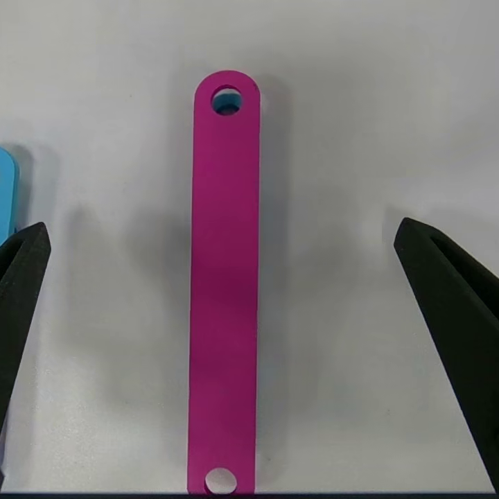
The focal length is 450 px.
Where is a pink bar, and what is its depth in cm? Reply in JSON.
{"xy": [224, 278], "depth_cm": 13.2}
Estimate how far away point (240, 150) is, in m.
0.13
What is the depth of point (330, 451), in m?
0.14
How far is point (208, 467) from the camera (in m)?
0.13
